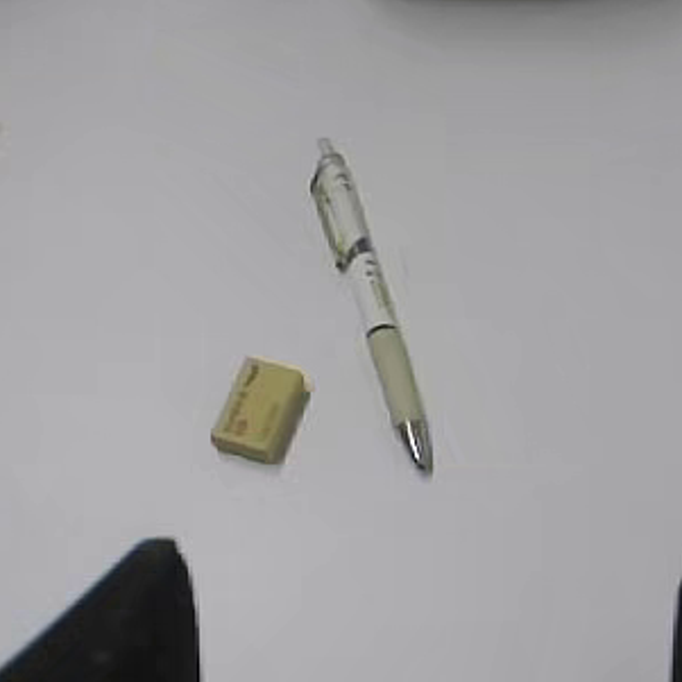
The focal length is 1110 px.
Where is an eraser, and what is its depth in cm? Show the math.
Position in the image: (261, 406)
Edge pixels: (243, 456), (283, 365)
Size in the image = √((283 - 243)² + (456 - 365)²) = 99 px
Physical size ≈ 3.4 cm
Distance = focal length · physical size / size in the image = 1110 · 3.4 / 99 = 38.1 cm
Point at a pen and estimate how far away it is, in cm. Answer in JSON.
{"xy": [372, 307], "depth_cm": 39.5}
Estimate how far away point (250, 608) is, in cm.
34.7
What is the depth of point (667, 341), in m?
0.40
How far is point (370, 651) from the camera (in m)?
0.34
